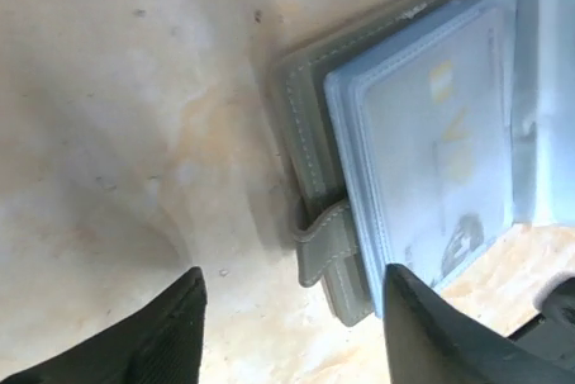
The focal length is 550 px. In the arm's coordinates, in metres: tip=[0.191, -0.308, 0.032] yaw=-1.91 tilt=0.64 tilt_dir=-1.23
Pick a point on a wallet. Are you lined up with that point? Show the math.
Wallet: at (447, 99)
Spot straight below the gripper: (264, 244)
Offset right in the picture: about 0.050 m
Offset up in the picture: about 0.042 m
Picture right, in the arm's axes = (cos(yaw), sin(yaw)) = (cos(-1.91), sin(-1.91)) = (-0.333, -0.943)
Picture up, in the arm's axes = (-sin(yaw), cos(yaw)) = (0.943, -0.333)
Move = offset right * picture right + offset up * picture up = 0.050 * (-0.333, -0.943) + 0.042 * (0.943, -0.333) = (0.023, -0.061) m
Goal = tip + move = (0.191, -0.308) + (0.023, -0.061) = (0.214, -0.369) m
Length of the move = sqrt(0.023^2 + (-0.061)^2) = 0.065 m
Lined up (within 0.02 m)? 0.065 >= 0.02, so no
